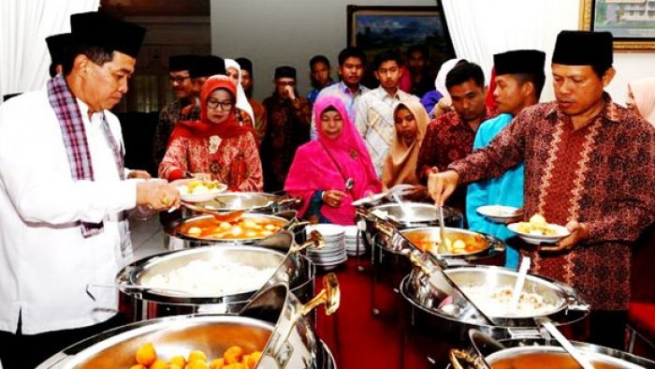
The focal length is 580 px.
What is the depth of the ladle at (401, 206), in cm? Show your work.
Edges: (393, 192), (410, 217)
Physical size ~ 11.6 cm
Size in the image = sqrt((410 - 393)**2 + (217 - 192)**2) = 30 px
Depth = focal length * physical size / size in the image = 580 * 11.6 / 30 = 224.3 cm
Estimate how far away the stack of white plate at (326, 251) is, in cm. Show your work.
Edges: (326, 223), (326, 270)
Physical size ~ 16.4 cm
Size in the image = 270 - 223 = 47 px
Depth = focal length * physical size / size in the image = 580 * 16.4 / 47 = 202.4 cm
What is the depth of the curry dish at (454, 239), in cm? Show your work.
Edges: (401, 235), (501, 243)
Physical size ~ 32.5 cm
Size in the image = sqrt((501 - 401)**2 + (243 - 235)**2) = 100 px
Depth = focal length * physical size / size in the image = 580 * 32.5 / 100 = 188.5 cm
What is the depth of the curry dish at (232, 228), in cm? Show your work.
Edges: (178, 228), (284, 227)
Physical size ~ 36.4 cm
Size in the image = sqrt((284 - 178)**2 + (228 - 227)**2) = 106 px
Depth = focal length * physical size / size in the image = 580 * 36.4 / 106 = 199.2 cm
